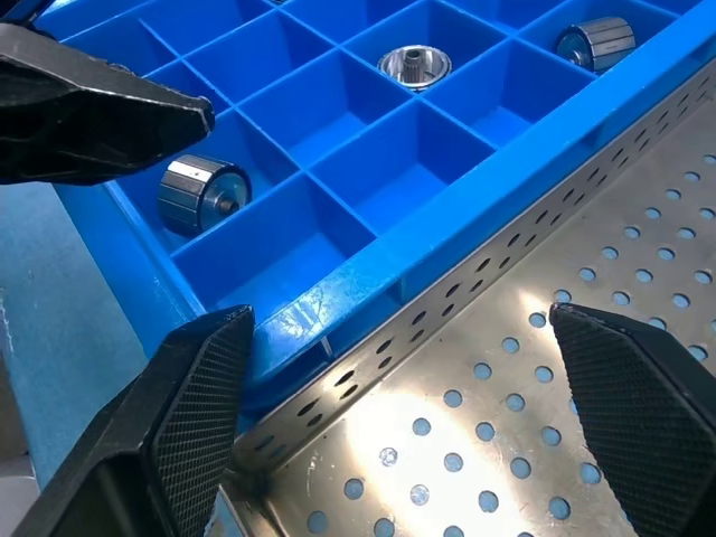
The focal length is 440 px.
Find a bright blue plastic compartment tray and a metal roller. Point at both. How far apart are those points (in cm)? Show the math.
Bright blue plastic compartment tray: pixel (382, 181), depth ≈ 19.9 cm
Metal roller: pixel (203, 190), depth ≈ 16.7 cm
Offset across the image ≈ 7.1 cm
Depth offset = 19.9 - 16.7 = 3.2 cm
Straight-line distance = sqrt(offset across the image^2 + depth offset^2) = sqrt(7.1^2 + 3.2^2) = 7.8 cm
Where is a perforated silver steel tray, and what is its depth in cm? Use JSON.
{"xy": [441, 431], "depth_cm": 15.4}
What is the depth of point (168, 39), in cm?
24.1
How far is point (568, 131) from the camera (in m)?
0.138
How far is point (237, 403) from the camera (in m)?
0.088
